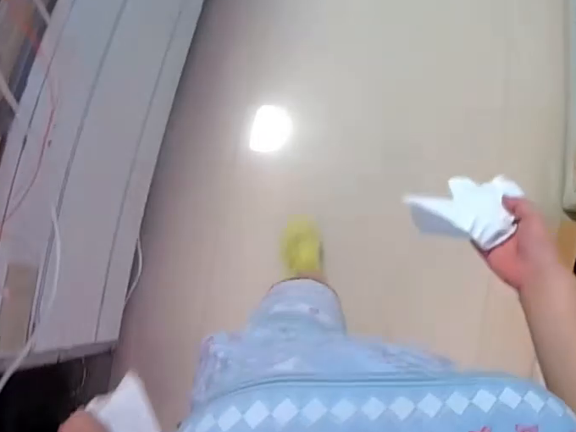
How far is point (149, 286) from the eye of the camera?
140.9cm

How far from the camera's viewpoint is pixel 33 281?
874 millimetres

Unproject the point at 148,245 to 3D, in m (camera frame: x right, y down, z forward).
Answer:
(-0.389, 0.087, 1.426)

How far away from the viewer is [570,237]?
1.116m

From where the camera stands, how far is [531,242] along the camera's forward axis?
52.6cm

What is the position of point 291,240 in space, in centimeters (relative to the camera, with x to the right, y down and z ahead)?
(1.1, 6.6, 142.5)

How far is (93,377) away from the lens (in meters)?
1.324

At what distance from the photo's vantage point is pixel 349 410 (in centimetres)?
30.6

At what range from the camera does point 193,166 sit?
1540 millimetres

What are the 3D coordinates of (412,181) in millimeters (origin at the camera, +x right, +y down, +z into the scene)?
(398, -109, 1633)

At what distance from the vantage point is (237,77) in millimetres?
1605

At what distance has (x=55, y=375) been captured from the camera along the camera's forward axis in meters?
1.128
